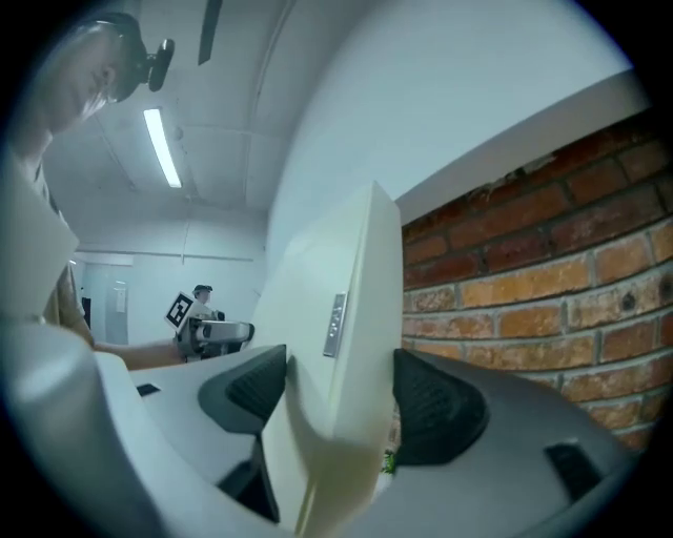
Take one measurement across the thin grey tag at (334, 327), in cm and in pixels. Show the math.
Physical size ≈ 3.7 cm
Opposite edges: (329, 356), (342, 293)
Size in pixels = √((342 - 329)² + (356 - 293)²) = 64 px
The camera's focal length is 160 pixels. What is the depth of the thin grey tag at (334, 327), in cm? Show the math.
Distance = focal length · physical size / size in pixels = 160 · 3.7 / 64 = 9.2 cm
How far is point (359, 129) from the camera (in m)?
0.35
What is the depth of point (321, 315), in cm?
9.9
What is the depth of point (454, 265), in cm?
27.8
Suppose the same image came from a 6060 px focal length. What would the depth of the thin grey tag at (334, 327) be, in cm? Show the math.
Distance = focal length · physical size / size in pixels = 6060 · 3.7 / 64 = 350.3 cm
